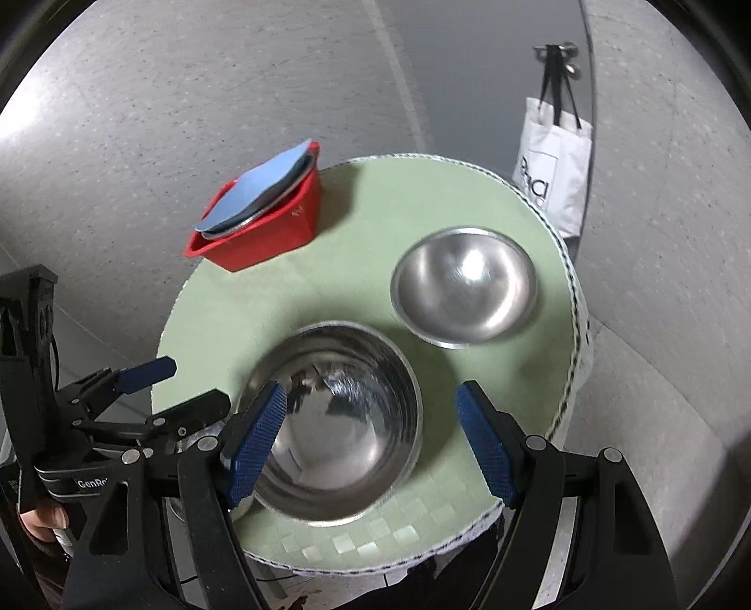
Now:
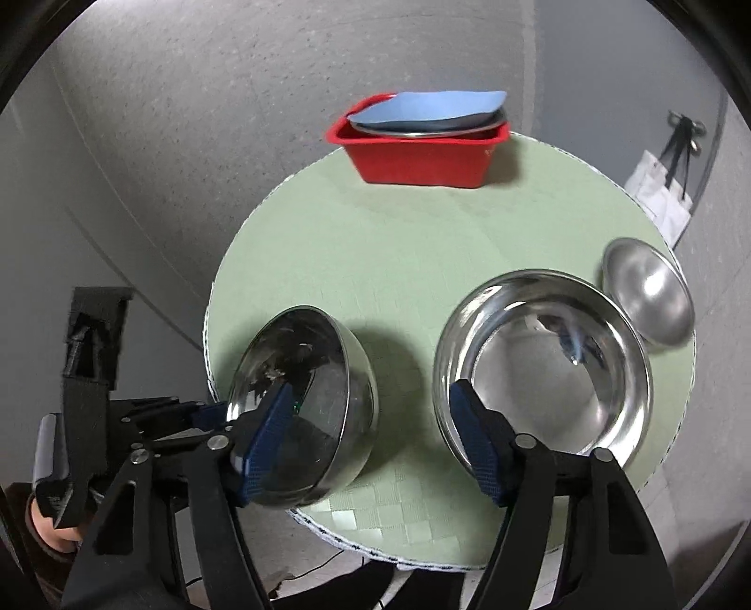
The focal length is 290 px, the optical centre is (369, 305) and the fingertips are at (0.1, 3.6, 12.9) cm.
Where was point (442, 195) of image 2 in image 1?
[284, 263]
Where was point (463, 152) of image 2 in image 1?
[282, 221]
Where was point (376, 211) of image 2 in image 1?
[238, 299]
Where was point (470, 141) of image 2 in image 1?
[277, 212]
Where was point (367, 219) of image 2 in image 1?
[235, 308]
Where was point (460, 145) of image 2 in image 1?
[271, 220]
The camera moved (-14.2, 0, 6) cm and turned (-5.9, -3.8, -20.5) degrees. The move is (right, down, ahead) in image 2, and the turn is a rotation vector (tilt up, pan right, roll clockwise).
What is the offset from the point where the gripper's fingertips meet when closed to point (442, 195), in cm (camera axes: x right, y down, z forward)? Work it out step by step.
Same point in image 1: (284, 263)
Lens distortion: too large to triangulate
Estimated depth ≈ 30.7 cm
Right of the camera ≈ 8.3 cm
Down from the camera ≈ -12.5 cm
From the fingertips = (right, down, depth) - fingertips = (8.3, -12.5, 30.7) - (0.1, 3.6, 12.9) = (8.2, -16.1, 17.8) cm
Between the fingers? no
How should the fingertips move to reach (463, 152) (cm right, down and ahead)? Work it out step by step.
Same point in image 1: (282, 221)
Lens distortion: too large to triangulate
Estimated depth ≈ 27.3 cm
Right of the camera ≈ 10.3 cm
Down from the camera ≈ -16.7 cm
From the fingertips = (right, down, depth) - fingertips = (10.3, -16.7, 27.3) - (0.1, 3.6, 12.9) = (10.2, -20.3, 14.4) cm
Between the fingers? no
